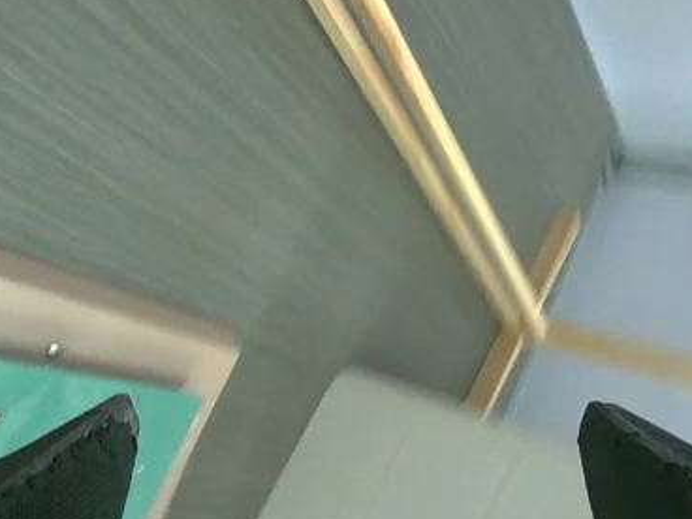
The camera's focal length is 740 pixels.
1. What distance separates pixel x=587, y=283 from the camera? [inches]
Around 35.5 inches.
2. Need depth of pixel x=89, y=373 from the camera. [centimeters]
Close to 36.2 centimeters.
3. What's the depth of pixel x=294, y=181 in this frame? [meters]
Roughly 0.471 meters.
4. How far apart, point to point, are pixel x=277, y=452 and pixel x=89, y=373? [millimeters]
approx 176 millimeters
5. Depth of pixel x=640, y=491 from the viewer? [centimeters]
I'd estimate 11.4 centimeters.
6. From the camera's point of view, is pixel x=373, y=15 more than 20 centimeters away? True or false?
True
